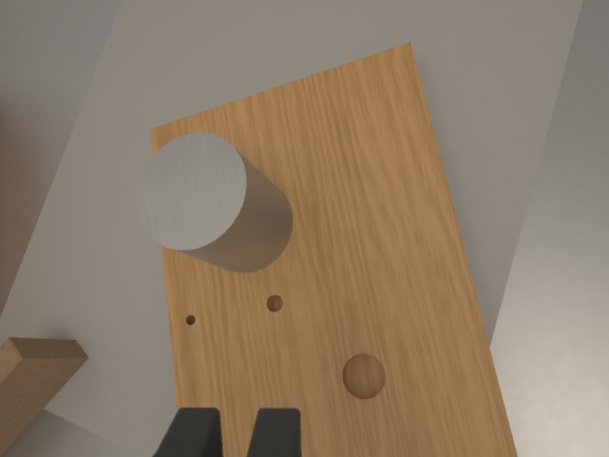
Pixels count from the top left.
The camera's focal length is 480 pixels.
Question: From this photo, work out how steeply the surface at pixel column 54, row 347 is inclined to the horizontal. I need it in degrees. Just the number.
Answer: 90

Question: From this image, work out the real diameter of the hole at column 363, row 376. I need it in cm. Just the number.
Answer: 1.9

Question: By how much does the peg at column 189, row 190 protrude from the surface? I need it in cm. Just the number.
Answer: 5.5

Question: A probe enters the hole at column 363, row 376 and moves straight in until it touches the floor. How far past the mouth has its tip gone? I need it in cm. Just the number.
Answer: 0.7

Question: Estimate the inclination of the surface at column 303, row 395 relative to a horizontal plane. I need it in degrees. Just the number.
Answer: 0

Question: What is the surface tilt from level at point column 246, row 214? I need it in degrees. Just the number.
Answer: 90

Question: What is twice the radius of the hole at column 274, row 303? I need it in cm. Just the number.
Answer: 0.8

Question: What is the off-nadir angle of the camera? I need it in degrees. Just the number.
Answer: 23

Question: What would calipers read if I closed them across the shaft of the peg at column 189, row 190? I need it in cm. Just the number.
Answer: 4.9

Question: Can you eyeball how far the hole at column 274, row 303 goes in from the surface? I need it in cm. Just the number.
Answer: 1.0

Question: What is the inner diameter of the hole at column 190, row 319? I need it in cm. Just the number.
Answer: 0.5

